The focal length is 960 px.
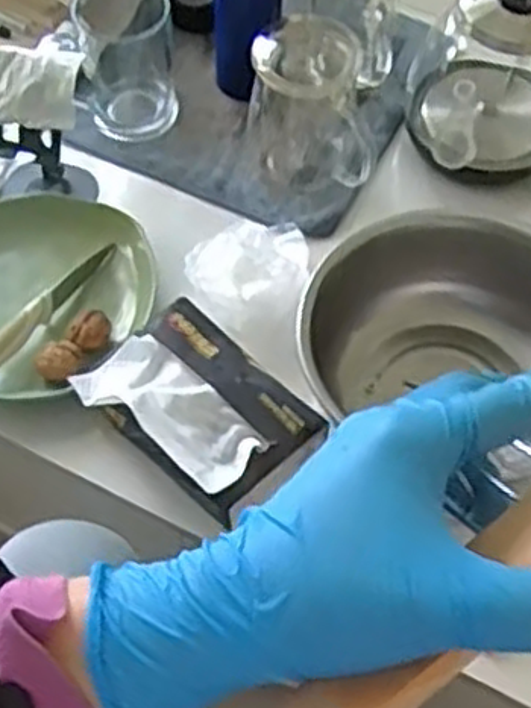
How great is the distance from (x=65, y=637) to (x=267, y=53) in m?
0.627

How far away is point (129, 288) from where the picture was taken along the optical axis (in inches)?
30.71

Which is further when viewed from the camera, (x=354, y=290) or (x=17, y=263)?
(x=17, y=263)

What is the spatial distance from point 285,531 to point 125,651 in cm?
5.7

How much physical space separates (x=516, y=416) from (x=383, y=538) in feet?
0.207

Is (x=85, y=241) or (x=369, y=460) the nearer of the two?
(x=369, y=460)

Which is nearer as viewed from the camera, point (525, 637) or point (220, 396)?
point (525, 637)

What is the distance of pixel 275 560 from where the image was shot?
271mm

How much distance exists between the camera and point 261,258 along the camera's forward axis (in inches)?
29.72

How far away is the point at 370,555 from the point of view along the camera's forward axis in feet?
0.869

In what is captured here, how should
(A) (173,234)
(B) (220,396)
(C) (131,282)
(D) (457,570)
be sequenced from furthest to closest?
(A) (173,234)
(C) (131,282)
(B) (220,396)
(D) (457,570)

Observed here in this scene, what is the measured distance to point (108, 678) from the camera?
0.868ft

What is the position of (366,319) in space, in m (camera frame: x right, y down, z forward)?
(0.077, -0.026, 0.740)

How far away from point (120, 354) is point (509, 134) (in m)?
0.412

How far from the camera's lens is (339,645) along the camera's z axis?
0.267 meters

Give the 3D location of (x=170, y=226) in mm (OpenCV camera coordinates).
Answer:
(-99, -131, 1010)

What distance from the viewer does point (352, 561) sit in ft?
0.870

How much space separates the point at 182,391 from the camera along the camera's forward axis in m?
0.673

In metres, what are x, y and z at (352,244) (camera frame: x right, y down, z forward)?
(0.065, -0.081, 0.733)

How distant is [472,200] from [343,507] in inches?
26.49

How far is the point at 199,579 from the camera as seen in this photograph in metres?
0.276

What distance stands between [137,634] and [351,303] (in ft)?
1.623

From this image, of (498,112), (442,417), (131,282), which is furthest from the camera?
(498,112)
